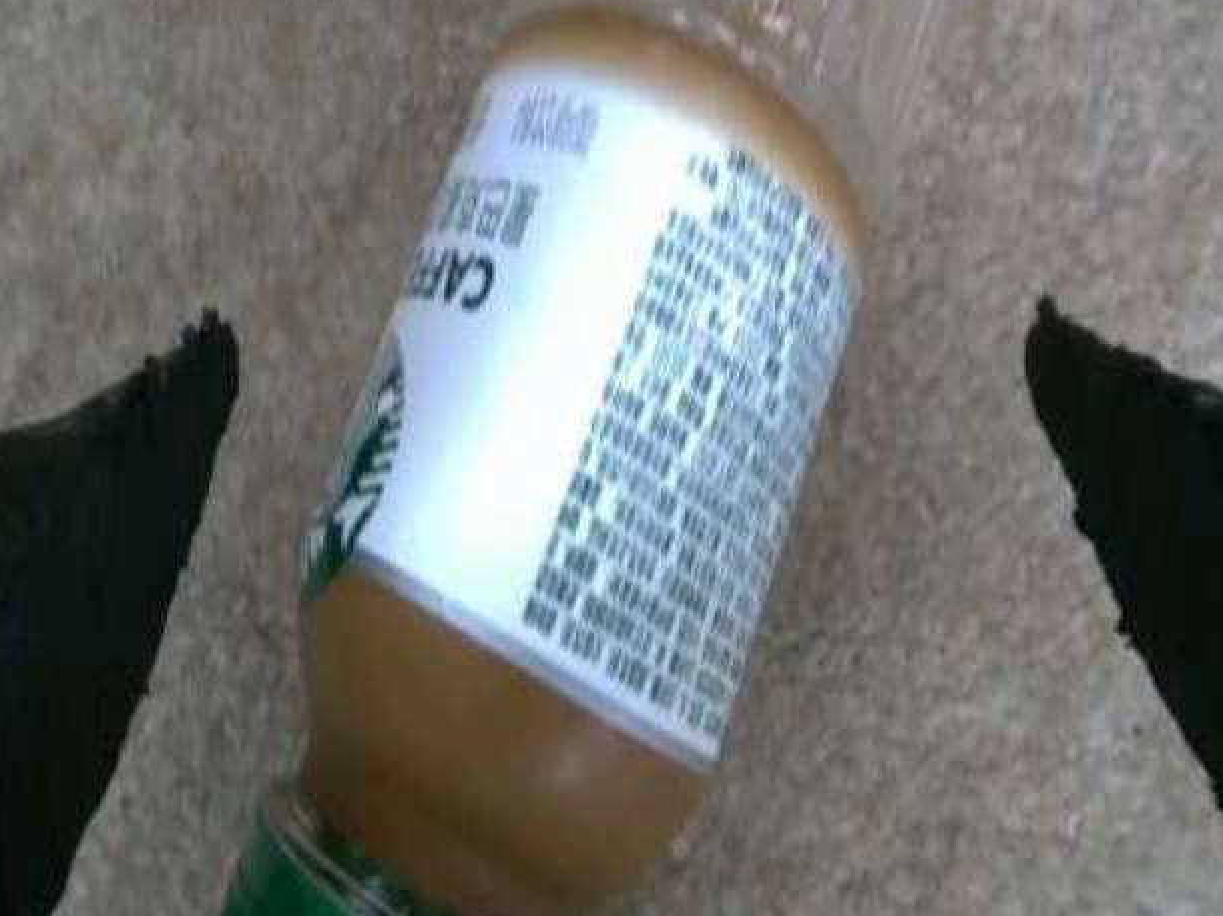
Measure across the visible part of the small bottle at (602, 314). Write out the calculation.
Real span: about 4.9 cm
Opposite edges: (413, 257), (831, 383)
Span in the image = sqrt((831 - 413)^2 + (383 - 257)^2) = 437 px
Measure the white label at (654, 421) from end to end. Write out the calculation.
Real span: about 4.8 cm
Opposite edges: (390, 325), (802, 475)
Span in the image = sqrt((802 - 390)^2 + (475 - 325)^2) = 438 px
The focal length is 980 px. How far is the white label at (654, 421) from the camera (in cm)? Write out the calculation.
Distance = focal length * real span / span in the image = 980 * 4.8 / 438 = 10.7 cm
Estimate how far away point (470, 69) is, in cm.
16.4
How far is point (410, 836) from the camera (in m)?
0.10
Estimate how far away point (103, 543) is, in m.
0.09
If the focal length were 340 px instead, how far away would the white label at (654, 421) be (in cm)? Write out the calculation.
Distance = focal length * real span / span in the image = 340 * 4.8 / 438 = 3.7 cm
